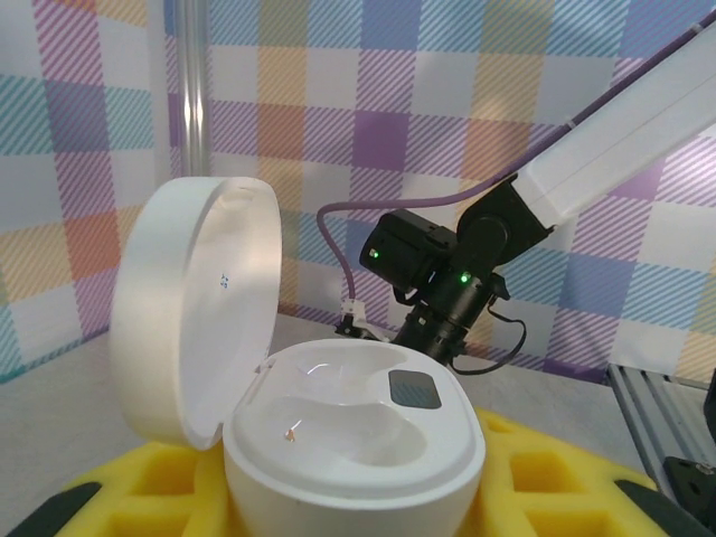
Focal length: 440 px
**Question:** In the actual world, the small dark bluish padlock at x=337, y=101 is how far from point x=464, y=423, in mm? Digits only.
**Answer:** no small dark bluish padlock in this image

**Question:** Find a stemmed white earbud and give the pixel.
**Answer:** not found

